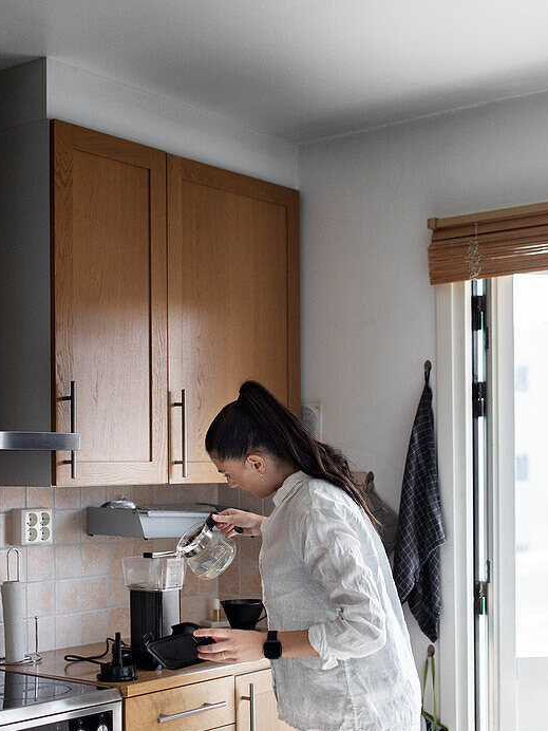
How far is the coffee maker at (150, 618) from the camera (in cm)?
295.1
